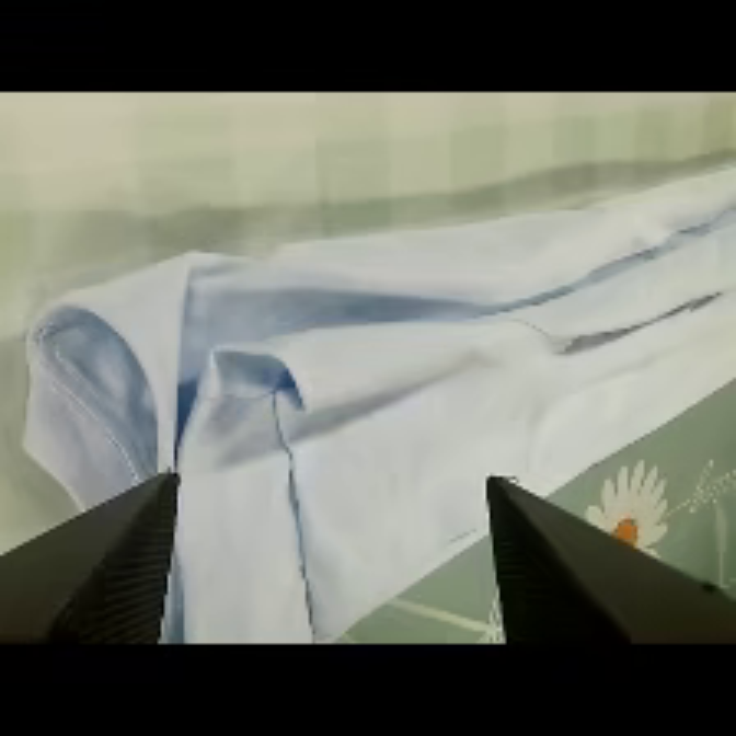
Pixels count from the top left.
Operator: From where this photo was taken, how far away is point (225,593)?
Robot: 337 millimetres
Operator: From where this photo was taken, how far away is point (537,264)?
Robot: 424 millimetres
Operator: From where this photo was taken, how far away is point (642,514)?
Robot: 554 millimetres
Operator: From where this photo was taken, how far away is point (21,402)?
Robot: 266 millimetres
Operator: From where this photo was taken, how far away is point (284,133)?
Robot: 309 millimetres
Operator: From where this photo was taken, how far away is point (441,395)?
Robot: 398 millimetres
